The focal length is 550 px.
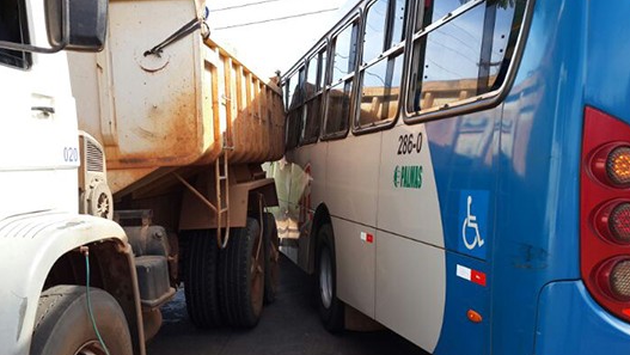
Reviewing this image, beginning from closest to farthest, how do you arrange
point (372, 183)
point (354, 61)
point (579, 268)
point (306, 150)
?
1. point (579, 268)
2. point (372, 183)
3. point (354, 61)
4. point (306, 150)

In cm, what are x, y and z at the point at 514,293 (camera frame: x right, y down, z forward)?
(81, 47, 221)

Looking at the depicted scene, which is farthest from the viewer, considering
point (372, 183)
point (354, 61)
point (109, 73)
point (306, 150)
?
point (306, 150)

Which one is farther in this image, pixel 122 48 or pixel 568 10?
pixel 122 48

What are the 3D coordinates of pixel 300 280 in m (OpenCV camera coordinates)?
(-0.20, 1.45, 7.70)

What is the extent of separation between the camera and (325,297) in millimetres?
5273

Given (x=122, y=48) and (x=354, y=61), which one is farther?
(x=354, y=61)

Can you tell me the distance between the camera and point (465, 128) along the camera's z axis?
2.61 m

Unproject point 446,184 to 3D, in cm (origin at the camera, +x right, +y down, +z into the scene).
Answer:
(67, 4, 279)

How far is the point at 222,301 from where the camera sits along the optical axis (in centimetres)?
498

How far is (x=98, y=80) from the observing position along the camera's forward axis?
322cm

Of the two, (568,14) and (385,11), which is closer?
(568,14)

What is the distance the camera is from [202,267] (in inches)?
194

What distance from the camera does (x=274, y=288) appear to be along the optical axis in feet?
21.4

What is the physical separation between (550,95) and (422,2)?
1.46 m

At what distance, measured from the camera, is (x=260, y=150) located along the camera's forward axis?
6.09 metres

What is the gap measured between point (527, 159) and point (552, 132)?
164 millimetres

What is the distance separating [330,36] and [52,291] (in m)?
4.17

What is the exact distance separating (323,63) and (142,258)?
136 inches

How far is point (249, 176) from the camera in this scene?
6.21 m

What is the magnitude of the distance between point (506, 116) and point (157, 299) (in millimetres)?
2049

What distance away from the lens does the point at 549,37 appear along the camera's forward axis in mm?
2063

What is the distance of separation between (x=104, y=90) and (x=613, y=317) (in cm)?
284
